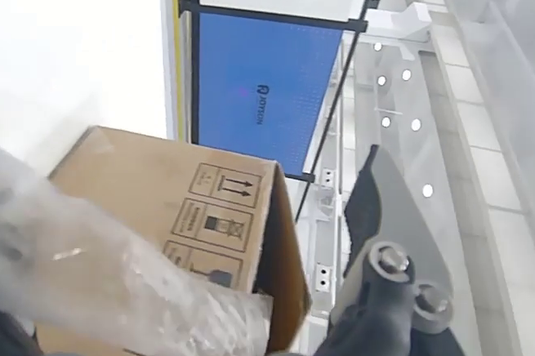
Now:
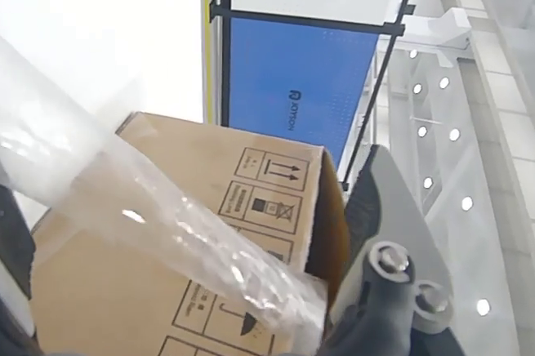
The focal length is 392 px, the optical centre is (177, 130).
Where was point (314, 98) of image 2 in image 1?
[282, 92]
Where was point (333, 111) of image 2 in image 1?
[300, 105]
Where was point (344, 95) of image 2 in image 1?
[310, 90]
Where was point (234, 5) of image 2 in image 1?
[203, 0]
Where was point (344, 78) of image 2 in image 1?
[310, 73]
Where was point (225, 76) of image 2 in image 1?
[195, 71]
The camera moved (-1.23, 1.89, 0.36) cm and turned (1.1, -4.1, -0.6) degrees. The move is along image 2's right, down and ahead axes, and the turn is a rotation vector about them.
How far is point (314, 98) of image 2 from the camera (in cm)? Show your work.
Match in image 1: (282, 92)
Lens distortion: small
Without the rotation = (282, 92) rotated by (-1.1, 4.1, 0.6) degrees = (313, 100)
Shift in y = 100 - 98 = 2 px, too small to triangulate
Depth: about 274.4 cm
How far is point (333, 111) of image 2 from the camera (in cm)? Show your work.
Match in image 1: (300, 105)
Lens distortion: small
Without the rotation = (300, 105) rotated by (-1.1, 4.1, 0.6) degrees = (332, 113)
Shift in y = 113 - 111 = 2 px, too small to triangulate
Depth: about 277.3 cm
